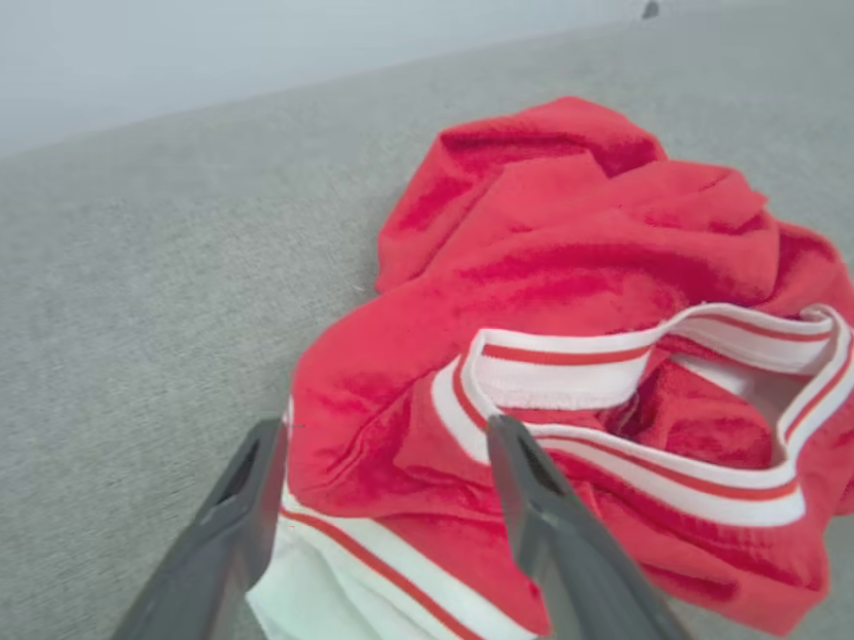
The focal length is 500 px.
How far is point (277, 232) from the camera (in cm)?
25.1
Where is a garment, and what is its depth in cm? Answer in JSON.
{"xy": [608, 258], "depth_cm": 16.3}
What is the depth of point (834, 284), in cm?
17.7
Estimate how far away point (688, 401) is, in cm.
15.9
